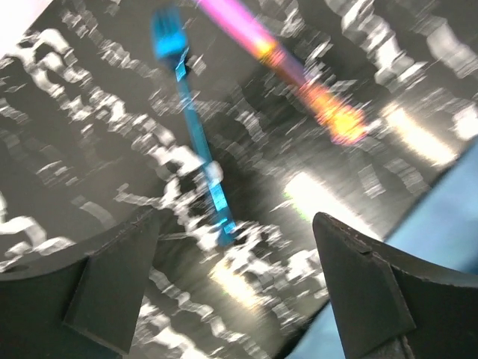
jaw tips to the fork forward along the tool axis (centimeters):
18
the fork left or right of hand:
left
